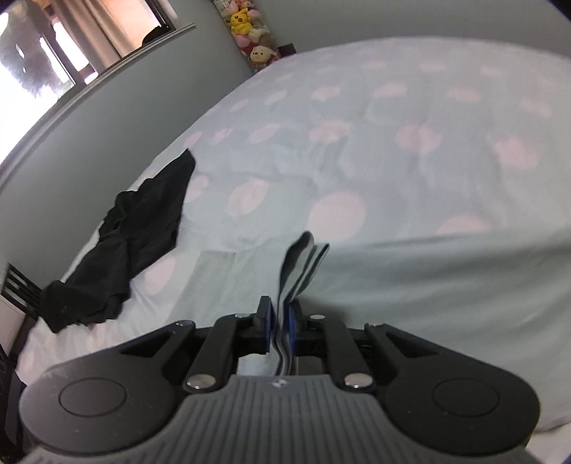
- Is the pale grey garment at pixel (303, 264) nearer to the point the photo was taken from than point (125, 112)? Reply YES or NO.
- YES
- How far away does point (62, 290) sit from the point where this was shot (centimetres)?
- 40.3 cm
- From where this photo was taken, how far away is point (99, 163) (centimetres)?
- 119.7 cm
